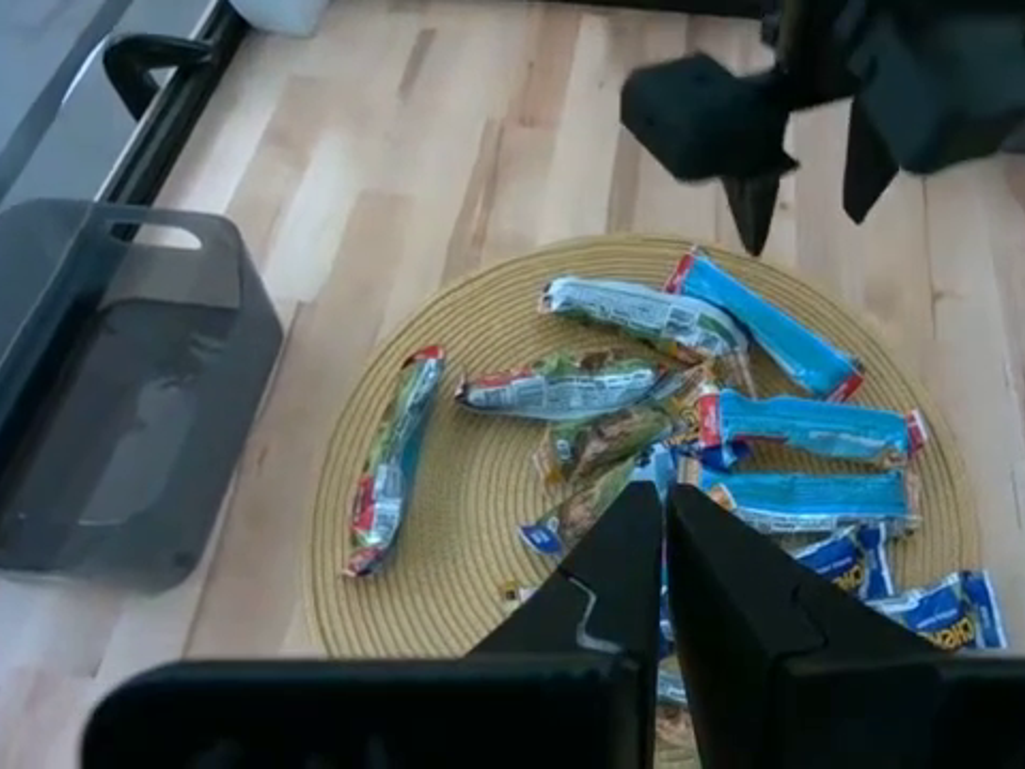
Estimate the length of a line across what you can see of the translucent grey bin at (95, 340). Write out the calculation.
Actual span ≈ 20.1 cm
Edges: (66, 572), (111, 206)
Span in pixels = √((111 − 66)² + (572 − 206)²) = 369 px
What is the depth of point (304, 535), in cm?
36.9
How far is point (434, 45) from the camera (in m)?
0.552
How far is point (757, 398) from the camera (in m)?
0.405
